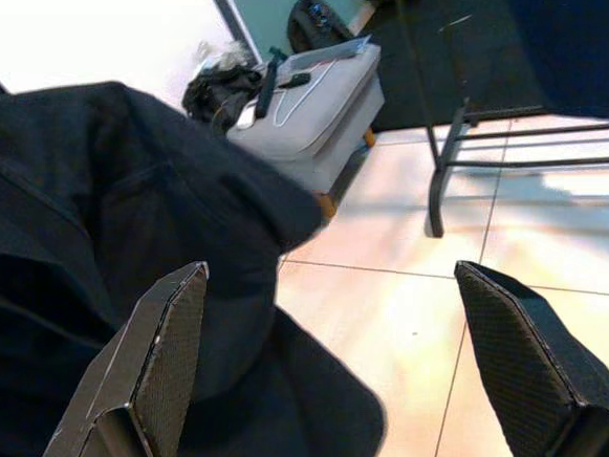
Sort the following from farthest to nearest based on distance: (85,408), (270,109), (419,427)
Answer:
(270,109)
(419,427)
(85,408)

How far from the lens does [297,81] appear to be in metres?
1.17

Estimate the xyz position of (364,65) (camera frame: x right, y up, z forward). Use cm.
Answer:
(16.2, 44.0, 115.1)

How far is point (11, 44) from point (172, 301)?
3.676ft

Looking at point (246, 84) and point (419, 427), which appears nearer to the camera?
point (419, 427)

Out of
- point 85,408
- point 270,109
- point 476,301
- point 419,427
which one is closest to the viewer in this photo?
point 85,408

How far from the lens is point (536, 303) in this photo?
0.278ft

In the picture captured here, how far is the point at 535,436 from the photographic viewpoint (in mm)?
76

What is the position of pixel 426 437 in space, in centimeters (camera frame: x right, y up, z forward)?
(21.9, -37.5, 78.1)

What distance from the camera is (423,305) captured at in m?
0.95

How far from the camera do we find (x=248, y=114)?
113.1cm

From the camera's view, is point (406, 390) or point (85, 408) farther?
point (406, 390)

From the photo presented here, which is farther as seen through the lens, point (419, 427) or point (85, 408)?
point (419, 427)

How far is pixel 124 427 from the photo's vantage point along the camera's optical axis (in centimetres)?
6.6

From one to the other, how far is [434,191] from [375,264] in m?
0.23

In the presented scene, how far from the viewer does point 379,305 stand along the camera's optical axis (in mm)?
996

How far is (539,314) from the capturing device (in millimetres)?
82

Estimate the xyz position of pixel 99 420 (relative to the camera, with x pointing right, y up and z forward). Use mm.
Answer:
(-31, -29, 64)

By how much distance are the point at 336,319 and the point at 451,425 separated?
32.9cm

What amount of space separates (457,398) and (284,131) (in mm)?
687

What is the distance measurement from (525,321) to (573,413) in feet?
0.06

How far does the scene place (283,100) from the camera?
44.73 inches
